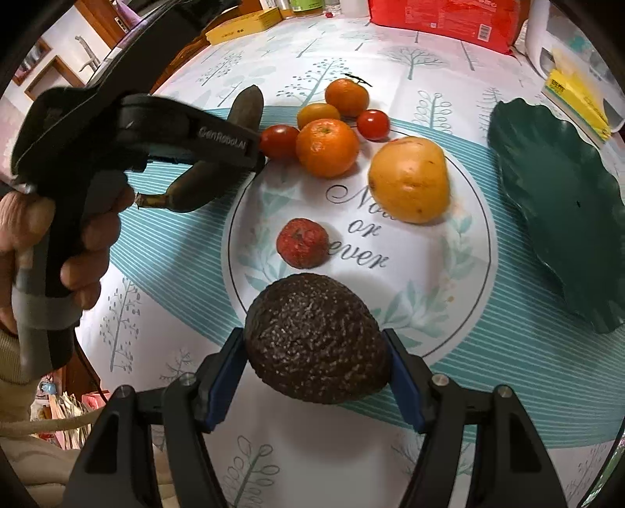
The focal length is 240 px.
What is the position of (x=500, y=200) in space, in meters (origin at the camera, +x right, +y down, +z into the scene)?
(0.149, -0.054, 0.141)

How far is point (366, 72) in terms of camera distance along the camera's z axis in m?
0.208

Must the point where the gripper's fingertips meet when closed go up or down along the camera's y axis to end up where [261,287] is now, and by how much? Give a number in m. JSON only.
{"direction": "up", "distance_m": 0.024}

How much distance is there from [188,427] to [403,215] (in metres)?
0.146

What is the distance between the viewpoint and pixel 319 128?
0.150 metres

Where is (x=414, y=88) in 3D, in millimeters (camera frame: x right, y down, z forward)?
(110, -197, 188)

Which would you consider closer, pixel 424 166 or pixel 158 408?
pixel 158 408

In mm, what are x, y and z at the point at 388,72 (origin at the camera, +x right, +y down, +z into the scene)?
(90, -235, 202)

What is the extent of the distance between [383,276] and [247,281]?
95 millimetres

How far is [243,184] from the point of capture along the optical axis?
0.194m

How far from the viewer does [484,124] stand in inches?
6.28

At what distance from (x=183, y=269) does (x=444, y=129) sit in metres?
0.267

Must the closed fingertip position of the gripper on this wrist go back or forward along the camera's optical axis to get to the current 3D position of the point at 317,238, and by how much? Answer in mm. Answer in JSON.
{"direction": "forward", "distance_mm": 19}

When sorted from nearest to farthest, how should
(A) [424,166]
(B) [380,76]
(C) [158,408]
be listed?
(C) [158,408] < (A) [424,166] < (B) [380,76]

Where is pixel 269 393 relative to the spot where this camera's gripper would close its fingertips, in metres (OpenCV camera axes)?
(-0.031, 0.048, 0.016)

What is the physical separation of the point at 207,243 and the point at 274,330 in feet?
0.436

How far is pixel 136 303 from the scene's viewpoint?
7.58 inches

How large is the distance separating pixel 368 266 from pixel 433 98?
20.1cm

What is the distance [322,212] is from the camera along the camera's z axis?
170mm

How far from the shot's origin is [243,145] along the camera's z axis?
121mm

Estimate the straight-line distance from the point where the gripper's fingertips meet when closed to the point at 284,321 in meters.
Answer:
0.048

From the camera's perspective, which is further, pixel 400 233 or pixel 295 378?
pixel 400 233

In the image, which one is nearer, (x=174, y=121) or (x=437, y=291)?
(x=174, y=121)

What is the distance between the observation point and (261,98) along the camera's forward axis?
0.634 feet

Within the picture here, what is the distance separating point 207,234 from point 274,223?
0.208ft

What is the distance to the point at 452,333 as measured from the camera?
5.09 inches

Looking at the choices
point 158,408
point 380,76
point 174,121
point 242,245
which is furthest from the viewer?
point 380,76
